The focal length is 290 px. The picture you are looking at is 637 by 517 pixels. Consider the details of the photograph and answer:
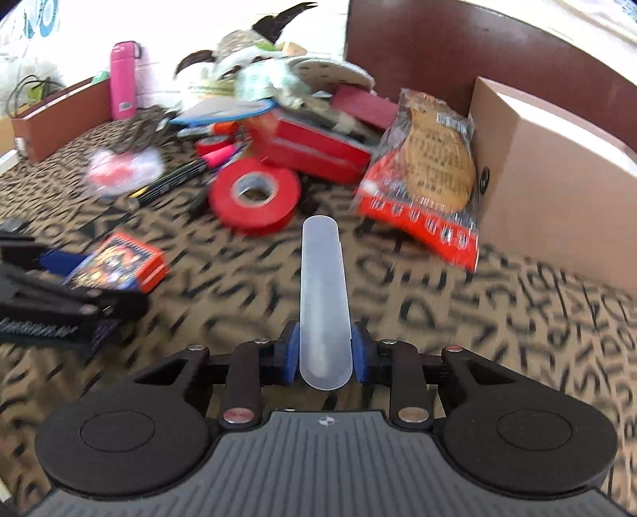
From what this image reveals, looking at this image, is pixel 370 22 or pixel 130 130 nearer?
pixel 130 130

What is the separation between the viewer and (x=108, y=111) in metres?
0.501

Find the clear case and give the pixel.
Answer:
[323, 298]

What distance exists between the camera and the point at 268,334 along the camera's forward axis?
0.164 metres

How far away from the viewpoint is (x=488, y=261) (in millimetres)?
221

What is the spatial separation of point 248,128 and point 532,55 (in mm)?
425

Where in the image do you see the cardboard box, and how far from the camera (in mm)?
[557, 179], 172 mm

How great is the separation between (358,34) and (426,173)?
302 mm

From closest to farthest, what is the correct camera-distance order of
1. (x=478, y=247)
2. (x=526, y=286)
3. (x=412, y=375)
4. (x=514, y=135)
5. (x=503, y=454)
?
(x=503, y=454), (x=412, y=375), (x=514, y=135), (x=526, y=286), (x=478, y=247)

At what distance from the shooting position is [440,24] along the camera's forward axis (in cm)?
31.5

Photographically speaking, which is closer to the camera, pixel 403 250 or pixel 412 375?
pixel 412 375

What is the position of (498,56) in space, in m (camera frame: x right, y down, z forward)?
(0.254, -0.300, 0.312)

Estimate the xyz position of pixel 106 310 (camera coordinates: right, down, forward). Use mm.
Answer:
(-113, 27, 119)

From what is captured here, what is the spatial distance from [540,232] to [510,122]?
0.097m

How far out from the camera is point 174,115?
12.17 inches

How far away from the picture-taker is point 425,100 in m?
0.327

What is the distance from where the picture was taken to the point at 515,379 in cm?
6.5

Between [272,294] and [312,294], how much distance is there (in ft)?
0.172

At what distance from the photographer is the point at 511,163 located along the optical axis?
0.183 m
